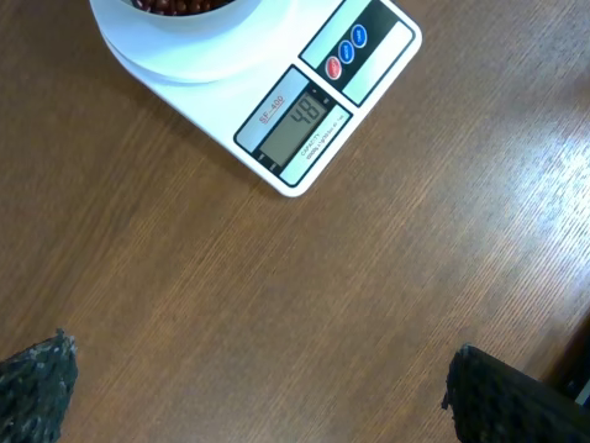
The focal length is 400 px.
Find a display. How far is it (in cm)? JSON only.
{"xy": [307, 111], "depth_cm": 28.0}
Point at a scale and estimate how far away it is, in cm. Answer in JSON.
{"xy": [274, 69], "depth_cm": 27.7}
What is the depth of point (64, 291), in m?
0.299
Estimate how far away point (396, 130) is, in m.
0.295
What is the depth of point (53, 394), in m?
0.085
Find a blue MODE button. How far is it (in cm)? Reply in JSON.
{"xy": [359, 31], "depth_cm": 28.0}
